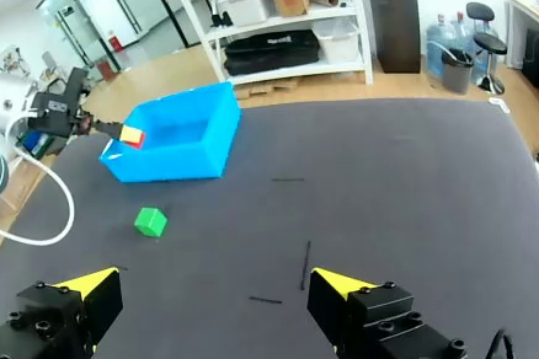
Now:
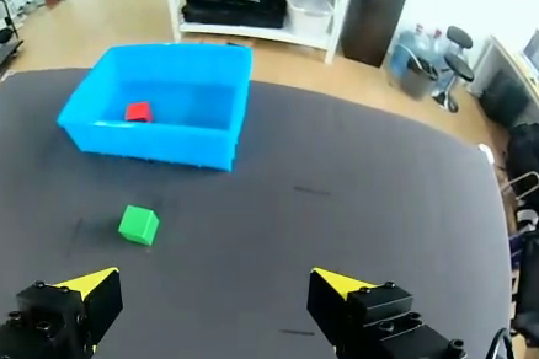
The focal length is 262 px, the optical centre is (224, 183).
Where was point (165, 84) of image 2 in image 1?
[182, 124]
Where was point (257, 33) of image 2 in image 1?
[298, 72]
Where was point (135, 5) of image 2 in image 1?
[187, 68]
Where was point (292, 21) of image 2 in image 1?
[325, 51]
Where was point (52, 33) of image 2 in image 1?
[115, 105]
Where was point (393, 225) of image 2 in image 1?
[374, 195]
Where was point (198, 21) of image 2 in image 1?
[242, 72]
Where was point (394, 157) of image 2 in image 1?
[377, 134]
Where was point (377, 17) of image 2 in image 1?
[398, 22]
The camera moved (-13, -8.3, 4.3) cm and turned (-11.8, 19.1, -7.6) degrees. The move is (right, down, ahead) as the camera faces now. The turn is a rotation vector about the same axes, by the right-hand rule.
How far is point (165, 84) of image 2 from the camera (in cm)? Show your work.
In image 1: (182, 124)
Lens distortion: too large to triangulate
Depth ≈ 39.0 cm
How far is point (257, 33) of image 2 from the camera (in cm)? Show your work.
In image 1: (298, 72)
Lens distortion: too large to triangulate
Depth ≈ 153.6 cm
